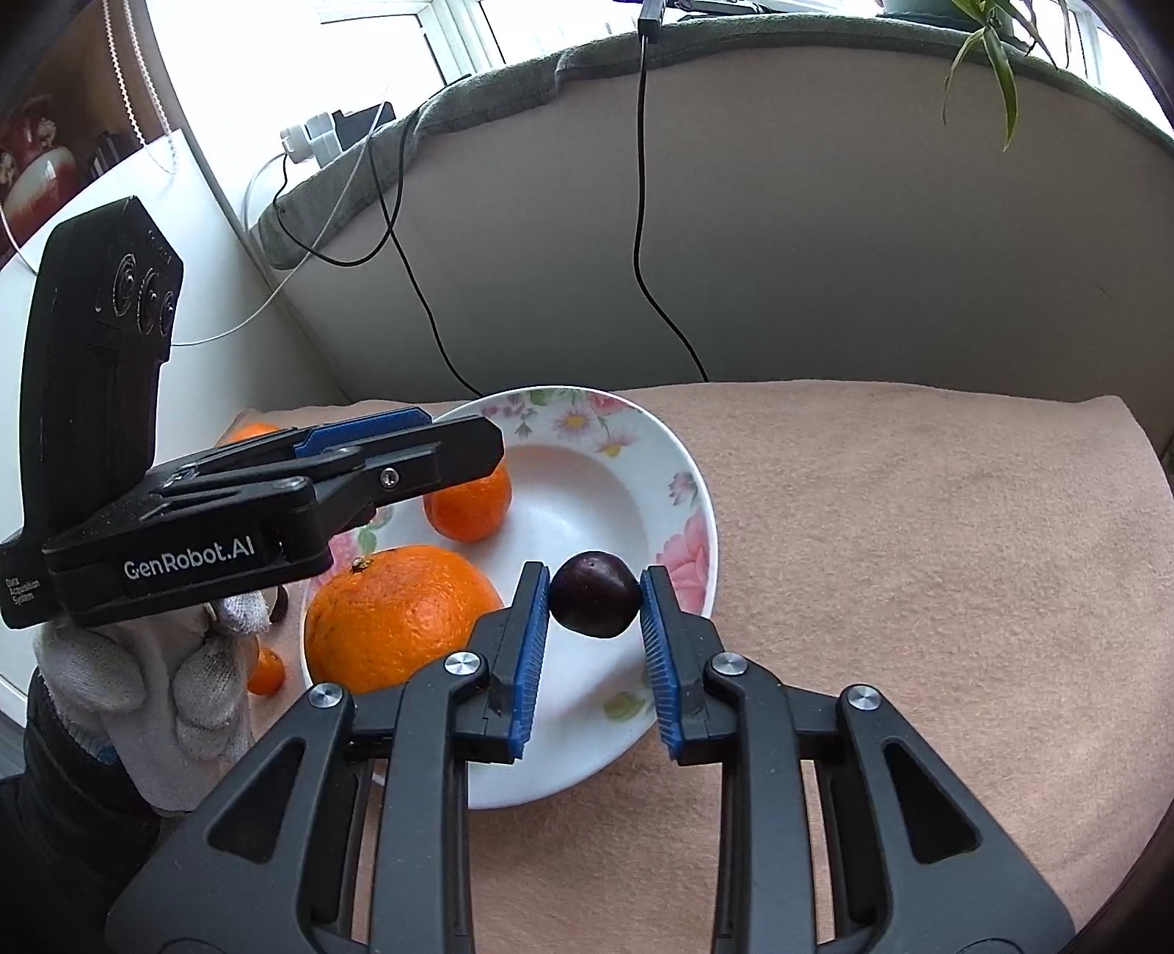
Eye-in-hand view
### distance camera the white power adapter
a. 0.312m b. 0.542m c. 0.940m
a

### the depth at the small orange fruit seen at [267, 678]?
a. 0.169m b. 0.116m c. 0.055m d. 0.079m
a

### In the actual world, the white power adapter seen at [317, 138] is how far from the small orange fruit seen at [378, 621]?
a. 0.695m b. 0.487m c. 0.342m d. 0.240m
b

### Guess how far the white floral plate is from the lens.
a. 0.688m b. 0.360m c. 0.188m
c

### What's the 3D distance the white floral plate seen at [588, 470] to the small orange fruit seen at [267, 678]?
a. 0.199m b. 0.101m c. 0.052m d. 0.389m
a

